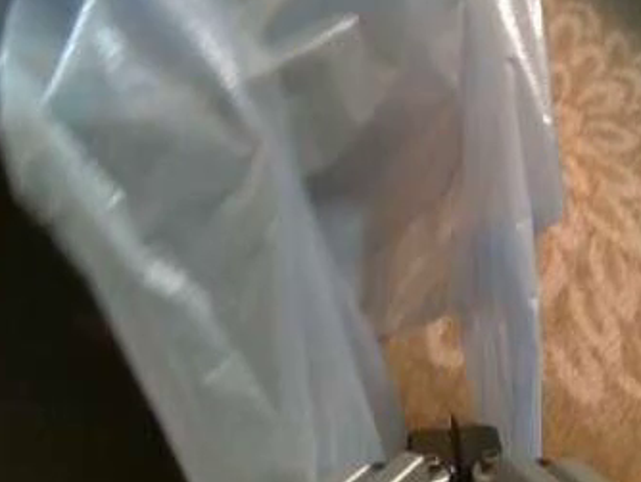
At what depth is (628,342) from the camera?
1.439 feet

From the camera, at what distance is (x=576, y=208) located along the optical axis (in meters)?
0.513

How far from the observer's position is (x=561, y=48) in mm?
642

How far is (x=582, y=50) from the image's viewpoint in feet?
2.115

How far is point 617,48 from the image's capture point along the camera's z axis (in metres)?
0.653

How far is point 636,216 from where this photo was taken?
514mm

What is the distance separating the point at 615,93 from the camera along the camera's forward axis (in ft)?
2.003

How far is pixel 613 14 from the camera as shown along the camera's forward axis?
69.2 centimetres
